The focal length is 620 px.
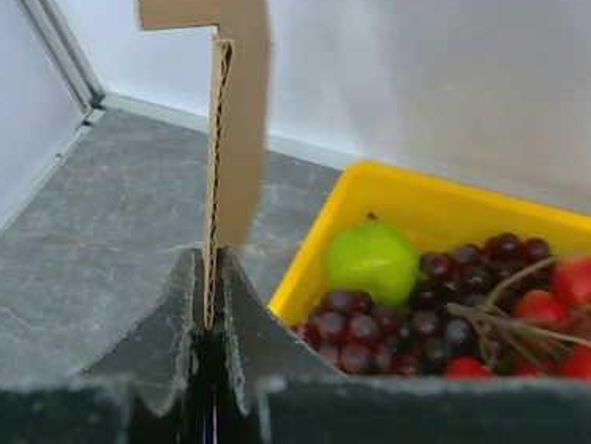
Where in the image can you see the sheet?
(228, 33)

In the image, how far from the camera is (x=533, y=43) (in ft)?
1.459

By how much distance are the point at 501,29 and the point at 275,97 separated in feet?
0.790

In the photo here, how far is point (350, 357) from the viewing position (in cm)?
43.5

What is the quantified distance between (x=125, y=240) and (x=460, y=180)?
0.330 meters

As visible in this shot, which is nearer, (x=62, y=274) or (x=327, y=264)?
(x=327, y=264)

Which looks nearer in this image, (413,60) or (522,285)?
(522,285)

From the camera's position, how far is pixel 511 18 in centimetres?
43.6

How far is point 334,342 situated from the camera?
447 mm

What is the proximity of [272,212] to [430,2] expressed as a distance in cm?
24.5

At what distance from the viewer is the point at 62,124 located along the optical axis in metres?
0.780

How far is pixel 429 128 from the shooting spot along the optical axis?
1.836 ft

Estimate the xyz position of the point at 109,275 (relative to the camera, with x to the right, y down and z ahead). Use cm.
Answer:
(-18.3, 5.3, 59.6)

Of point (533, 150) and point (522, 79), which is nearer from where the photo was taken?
point (522, 79)

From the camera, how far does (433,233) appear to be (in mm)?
548

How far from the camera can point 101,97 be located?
786mm

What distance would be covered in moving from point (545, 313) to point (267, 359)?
389mm

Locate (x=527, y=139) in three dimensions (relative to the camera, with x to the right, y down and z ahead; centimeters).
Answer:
(18.4, -6.6, 51.8)
